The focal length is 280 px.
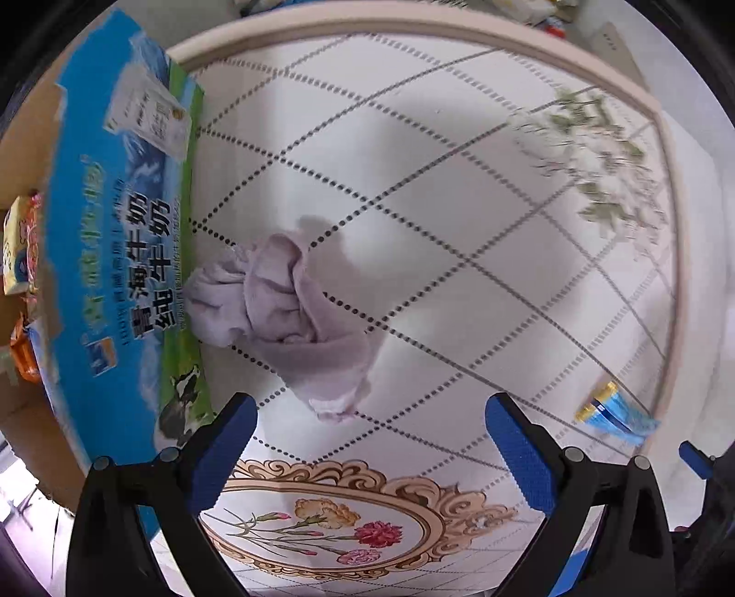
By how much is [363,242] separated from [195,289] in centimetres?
8.8

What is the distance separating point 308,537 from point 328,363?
0.587 feet

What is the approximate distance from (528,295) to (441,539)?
0.217 m

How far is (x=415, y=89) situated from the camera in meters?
0.122

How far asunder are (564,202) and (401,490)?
22.0 cm

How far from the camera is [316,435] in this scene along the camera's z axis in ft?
0.518

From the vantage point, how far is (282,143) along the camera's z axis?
0.127m

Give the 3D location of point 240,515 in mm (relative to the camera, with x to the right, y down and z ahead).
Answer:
(-108, 171, 173)

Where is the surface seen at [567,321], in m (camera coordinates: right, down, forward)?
(0.127, 0.006, 0.149)

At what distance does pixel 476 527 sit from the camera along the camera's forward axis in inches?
7.19

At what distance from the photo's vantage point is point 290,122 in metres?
0.125

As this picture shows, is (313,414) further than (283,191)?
Yes

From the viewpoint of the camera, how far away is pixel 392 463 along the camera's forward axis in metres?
0.163

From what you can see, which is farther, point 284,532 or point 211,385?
point 284,532

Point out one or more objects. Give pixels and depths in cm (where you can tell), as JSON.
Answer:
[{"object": "crumpled lilac cloth", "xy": [285, 313], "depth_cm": 12.3}, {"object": "blue milk carton box", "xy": [114, 256]}, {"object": "table", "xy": [459, 192], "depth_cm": 13.4}]

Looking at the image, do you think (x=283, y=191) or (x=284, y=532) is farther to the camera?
(x=284, y=532)

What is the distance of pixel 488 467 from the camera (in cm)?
16.7

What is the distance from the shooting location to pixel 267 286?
0.391ft
